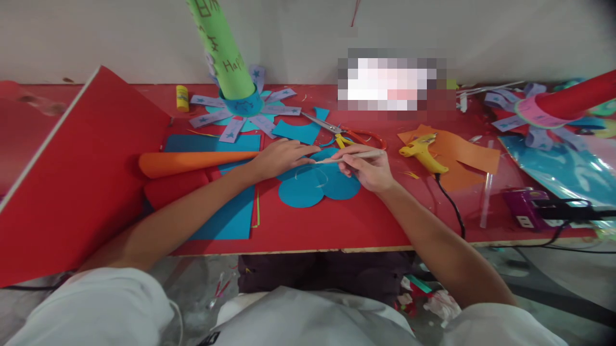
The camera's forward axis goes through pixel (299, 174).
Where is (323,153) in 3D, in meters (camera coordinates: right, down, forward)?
(0.057, -0.065, 0.357)

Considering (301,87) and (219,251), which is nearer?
(219,251)

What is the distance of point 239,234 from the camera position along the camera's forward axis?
0.281 meters

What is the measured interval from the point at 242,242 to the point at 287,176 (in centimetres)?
18.8

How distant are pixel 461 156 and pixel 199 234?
611 millimetres

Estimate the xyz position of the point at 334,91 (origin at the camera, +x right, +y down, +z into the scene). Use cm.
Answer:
(10.2, -31.2, 43.3)

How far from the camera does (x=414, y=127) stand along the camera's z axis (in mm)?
395

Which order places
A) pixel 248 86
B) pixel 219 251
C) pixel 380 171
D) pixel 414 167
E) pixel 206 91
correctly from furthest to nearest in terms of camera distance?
pixel 206 91
pixel 414 167
pixel 248 86
pixel 219 251
pixel 380 171

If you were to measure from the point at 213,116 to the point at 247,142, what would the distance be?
0.139 m

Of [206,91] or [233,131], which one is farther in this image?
[206,91]

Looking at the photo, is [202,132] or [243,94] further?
[202,132]

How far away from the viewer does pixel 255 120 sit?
38.6 cm

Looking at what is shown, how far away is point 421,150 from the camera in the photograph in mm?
346

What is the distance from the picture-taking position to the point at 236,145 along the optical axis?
35.7cm

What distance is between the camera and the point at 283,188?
31.9 centimetres

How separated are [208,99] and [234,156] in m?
0.256

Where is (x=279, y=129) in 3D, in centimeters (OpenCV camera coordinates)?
(-4.6, -14.6, 37.1)

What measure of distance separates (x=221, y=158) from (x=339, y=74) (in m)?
0.437

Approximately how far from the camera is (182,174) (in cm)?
31.6

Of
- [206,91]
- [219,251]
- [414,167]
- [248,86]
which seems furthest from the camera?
[206,91]

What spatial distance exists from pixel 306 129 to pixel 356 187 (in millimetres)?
218

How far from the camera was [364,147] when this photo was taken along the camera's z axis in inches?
9.81

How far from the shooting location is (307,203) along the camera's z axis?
0.305 m
